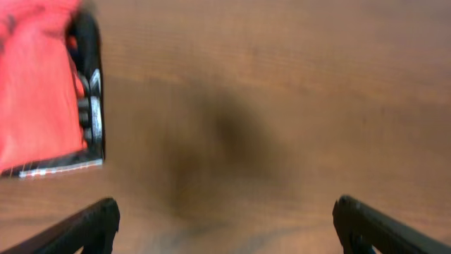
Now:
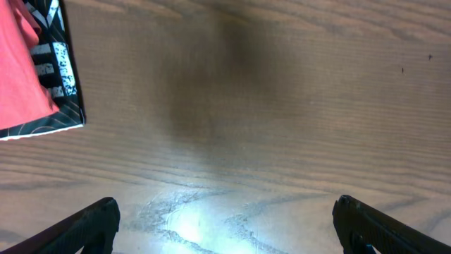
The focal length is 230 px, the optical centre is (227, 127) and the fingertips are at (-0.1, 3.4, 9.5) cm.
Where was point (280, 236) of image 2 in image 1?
out of view
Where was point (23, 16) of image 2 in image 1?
[78, 78]
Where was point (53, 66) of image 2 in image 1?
[88, 115]
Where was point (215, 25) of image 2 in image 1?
[214, 90]
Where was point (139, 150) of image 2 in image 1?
[148, 186]
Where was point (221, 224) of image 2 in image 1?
out of view
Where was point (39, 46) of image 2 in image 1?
[82, 102]
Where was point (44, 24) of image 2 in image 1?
[87, 87]
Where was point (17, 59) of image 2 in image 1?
[67, 101]
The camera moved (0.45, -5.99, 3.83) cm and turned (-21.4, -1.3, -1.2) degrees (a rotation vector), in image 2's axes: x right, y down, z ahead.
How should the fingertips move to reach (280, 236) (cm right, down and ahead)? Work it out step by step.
In image 1: out of view, so can't triangulate
Estimated depth ~ 24.3 cm
Right of the camera = (x - centre x) * depth / focal length = (280 - 227) * 24.3 / 230 = 5.6 cm
Down from the camera = (y - centre y) * depth / focal length = (236 - 127) * 24.3 / 230 = 11.5 cm
Offset = (right, down, depth) - fingertips = (5.6, 11.5, 24.3) - (-0.1, 3.4, 9.5) = (5.7, 8.1, 14.8) cm
If I closed now, would that point be between the fingertips? no
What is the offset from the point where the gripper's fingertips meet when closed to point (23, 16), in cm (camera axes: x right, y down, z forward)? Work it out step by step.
In image 1: (78, 78)
Lens distortion: small
Without the rotation = (78, 78) rotated by (21.4, 1.3, 1.2) degrees = (63, -27)
Parallax in y = -27 - 16 = -43 px
Pixels from centre = -27 - 127 = -154 px
Depth = (focal length * move down - pixels from centre * move ahead) / parallax = (230 * (-5.99) - (-154) * 3.83) / (-43) = (-1377.7 - (-589.82)) / (-43) = -787.88 / (-43) = 18.3 cm
Right of the camera ~ -16.4 cm
Down from the camera ~ -9.0 cm
Offset = (right, down, depth) - fingertips = (-16.4, -9.0, 18.3) - (-0.1, 3.4, 9.5) = (-16.3, -12.4, 8.8) cm
If I closed now, would that point be between the fingertips? no
